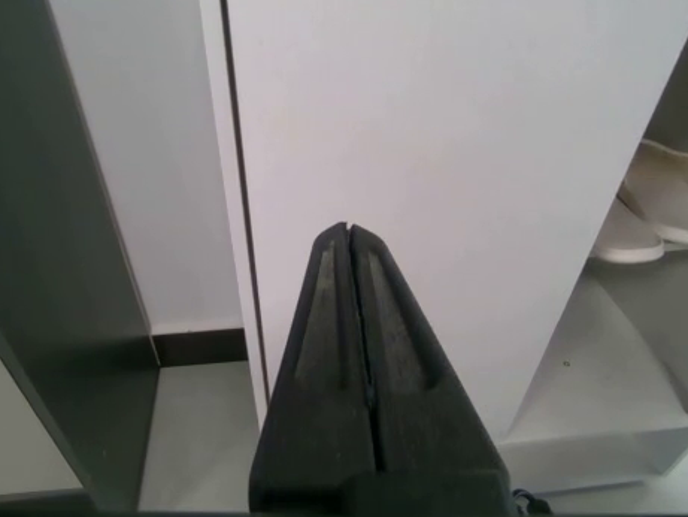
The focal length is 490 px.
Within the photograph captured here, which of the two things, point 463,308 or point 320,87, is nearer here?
point 320,87

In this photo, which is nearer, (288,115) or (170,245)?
(288,115)

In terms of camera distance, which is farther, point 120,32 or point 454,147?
point 120,32

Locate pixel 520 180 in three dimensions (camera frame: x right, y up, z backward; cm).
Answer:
(10.0, 4.4, -28.5)

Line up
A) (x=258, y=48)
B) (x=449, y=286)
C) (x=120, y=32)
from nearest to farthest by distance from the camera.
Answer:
(x=258, y=48) < (x=449, y=286) < (x=120, y=32)

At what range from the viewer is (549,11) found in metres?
0.228

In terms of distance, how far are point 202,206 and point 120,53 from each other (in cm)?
17.8

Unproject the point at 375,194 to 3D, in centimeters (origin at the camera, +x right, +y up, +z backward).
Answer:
(1.7, 3.5, -27.5)

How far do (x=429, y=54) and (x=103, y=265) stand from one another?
0.407m

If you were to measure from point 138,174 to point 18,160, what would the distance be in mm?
175

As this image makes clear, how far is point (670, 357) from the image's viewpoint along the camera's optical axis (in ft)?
1.773

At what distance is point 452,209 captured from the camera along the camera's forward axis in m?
0.291

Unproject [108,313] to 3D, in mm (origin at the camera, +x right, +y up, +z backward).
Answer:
(-250, -58, -500)

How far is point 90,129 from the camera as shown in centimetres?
47.4

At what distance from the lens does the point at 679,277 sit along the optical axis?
529mm

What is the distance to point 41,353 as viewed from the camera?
0.350 m

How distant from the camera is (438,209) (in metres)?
0.289

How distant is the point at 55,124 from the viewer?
0.405 m

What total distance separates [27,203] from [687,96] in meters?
0.616

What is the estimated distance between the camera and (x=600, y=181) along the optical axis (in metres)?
0.296

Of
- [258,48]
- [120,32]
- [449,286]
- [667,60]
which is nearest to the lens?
[258,48]

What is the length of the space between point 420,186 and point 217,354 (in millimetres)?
503

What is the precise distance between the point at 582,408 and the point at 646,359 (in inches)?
4.39
